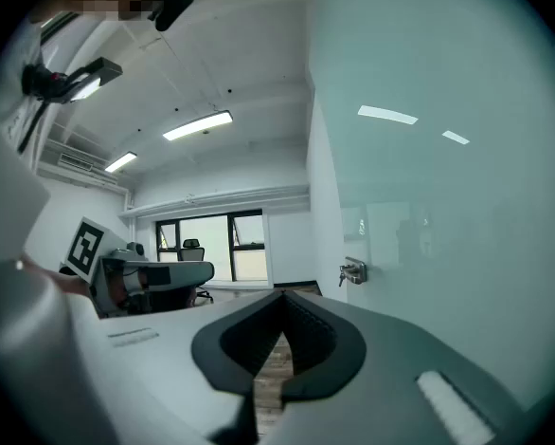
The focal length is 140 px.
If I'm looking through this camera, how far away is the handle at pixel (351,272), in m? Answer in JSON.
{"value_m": 0.46}
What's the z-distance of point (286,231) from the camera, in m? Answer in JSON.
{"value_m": 2.82}
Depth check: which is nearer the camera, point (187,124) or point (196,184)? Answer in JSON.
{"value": "point (187,124)"}
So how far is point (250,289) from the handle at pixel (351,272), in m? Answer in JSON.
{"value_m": 2.78}
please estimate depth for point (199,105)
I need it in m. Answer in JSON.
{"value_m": 1.73}
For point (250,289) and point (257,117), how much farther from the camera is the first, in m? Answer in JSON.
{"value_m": 0.66}
